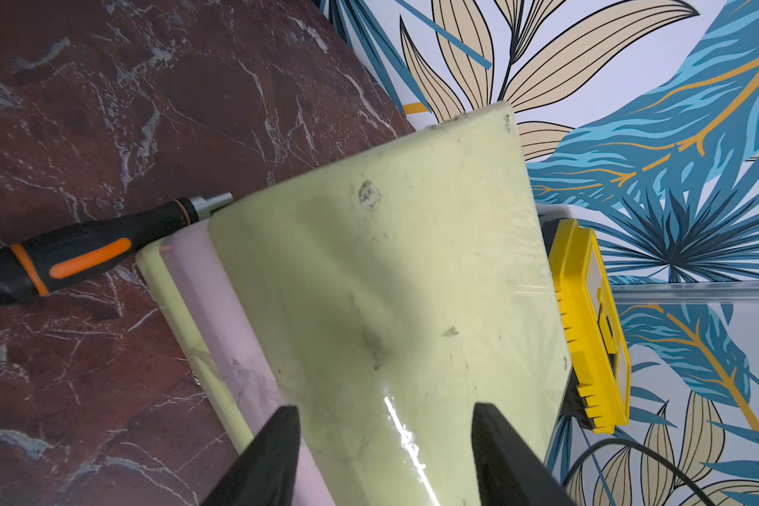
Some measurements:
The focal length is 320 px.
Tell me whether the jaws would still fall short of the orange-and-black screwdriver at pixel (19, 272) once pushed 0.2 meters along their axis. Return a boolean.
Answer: false
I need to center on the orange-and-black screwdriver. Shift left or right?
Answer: left
